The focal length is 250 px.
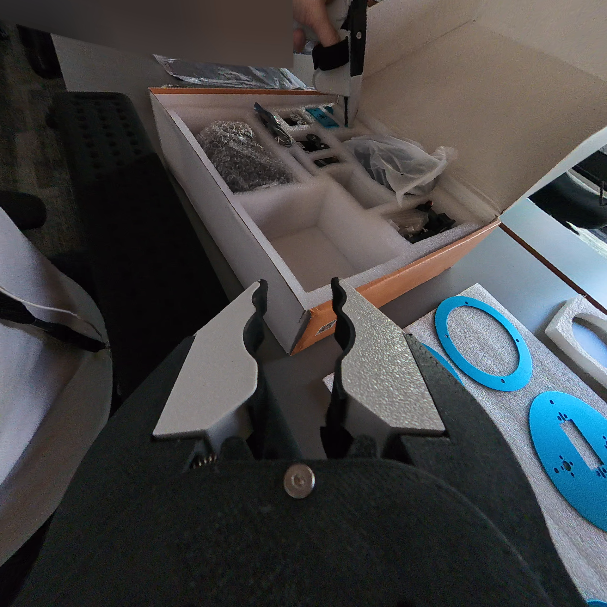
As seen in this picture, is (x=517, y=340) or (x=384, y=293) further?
(x=517, y=340)

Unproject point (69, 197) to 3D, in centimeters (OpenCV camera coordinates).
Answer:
(-108.8, -49.2, 118.4)

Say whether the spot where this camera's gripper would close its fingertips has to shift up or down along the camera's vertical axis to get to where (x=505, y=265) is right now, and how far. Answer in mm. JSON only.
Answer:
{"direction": "up", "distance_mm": 47}

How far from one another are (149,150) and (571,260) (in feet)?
2.30

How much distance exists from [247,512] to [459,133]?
47.7 cm

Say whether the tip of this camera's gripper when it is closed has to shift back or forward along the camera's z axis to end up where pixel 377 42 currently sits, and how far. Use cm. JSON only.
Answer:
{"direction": "forward", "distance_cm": 23.9}

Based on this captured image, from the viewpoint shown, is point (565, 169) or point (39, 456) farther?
point (565, 169)

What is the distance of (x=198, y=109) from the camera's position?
0.32 metres

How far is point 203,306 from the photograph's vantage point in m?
0.23

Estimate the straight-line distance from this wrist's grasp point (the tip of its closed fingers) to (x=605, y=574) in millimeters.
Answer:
327

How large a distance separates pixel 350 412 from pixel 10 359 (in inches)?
9.89

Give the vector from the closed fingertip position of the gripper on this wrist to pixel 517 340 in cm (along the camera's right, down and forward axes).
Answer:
(26.2, 5.9, 15.8)

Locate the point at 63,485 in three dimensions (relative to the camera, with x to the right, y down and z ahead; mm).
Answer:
(-196, 148, 208)

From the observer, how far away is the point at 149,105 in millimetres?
431

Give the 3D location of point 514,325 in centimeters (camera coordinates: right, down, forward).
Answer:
(27.1, 2.8, 32.7)

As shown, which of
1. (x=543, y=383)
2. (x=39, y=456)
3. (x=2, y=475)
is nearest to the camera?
(x=2, y=475)

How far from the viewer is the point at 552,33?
1.256 ft

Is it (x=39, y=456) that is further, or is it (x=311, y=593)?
(x=39, y=456)

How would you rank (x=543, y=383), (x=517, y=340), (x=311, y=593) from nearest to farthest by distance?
(x=311, y=593) → (x=543, y=383) → (x=517, y=340)

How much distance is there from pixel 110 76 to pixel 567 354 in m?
0.84

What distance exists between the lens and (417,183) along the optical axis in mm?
270

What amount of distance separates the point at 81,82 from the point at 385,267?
58.9cm

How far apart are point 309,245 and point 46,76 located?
155.6 centimetres

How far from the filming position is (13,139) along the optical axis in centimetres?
131.1

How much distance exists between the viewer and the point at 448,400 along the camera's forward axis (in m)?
0.07

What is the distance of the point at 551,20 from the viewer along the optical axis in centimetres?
38.0

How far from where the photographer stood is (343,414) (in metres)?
0.07
